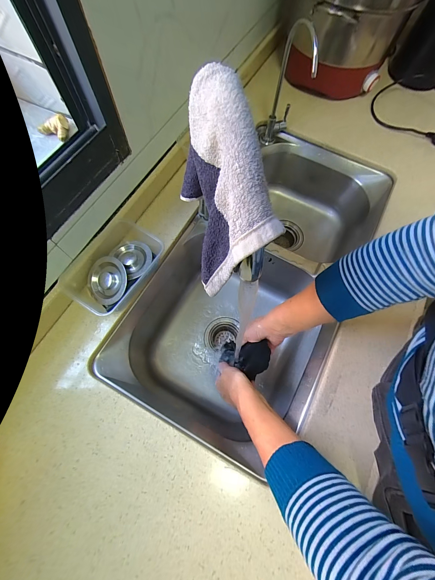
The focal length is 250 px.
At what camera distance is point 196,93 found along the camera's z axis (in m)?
0.221

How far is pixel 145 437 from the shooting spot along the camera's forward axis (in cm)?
39.5

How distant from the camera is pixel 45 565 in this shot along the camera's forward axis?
13.31 inches

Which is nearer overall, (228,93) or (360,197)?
(228,93)

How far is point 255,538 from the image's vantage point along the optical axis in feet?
1.169

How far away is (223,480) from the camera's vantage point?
37.8 cm

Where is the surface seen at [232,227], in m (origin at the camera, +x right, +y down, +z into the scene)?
(0.013, -0.052, 0.209)

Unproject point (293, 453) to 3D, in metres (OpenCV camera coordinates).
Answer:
(0.089, 0.190, 0.289)

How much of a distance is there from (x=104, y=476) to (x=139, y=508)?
7.0 cm

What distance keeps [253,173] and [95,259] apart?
14.67 inches

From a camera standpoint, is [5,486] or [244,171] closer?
[244,171]

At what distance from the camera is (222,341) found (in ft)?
2.344

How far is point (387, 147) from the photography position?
65.6 cm

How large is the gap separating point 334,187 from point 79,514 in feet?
2.973

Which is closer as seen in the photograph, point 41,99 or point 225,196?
point 225,196

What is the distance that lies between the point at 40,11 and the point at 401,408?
0.609m

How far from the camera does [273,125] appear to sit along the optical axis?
2.077 feet

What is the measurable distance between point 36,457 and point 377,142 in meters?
1.004

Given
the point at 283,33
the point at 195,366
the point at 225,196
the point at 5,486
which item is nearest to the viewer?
the point at 225,196

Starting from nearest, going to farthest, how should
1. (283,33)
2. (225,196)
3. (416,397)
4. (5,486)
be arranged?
1. (225,196)
2. (416,397)
3. (5,486)
4. (283,33)

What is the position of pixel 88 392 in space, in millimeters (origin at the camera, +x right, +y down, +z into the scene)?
(-214, 171, 414)

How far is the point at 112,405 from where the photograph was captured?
409mm

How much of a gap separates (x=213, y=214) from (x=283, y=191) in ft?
2.036
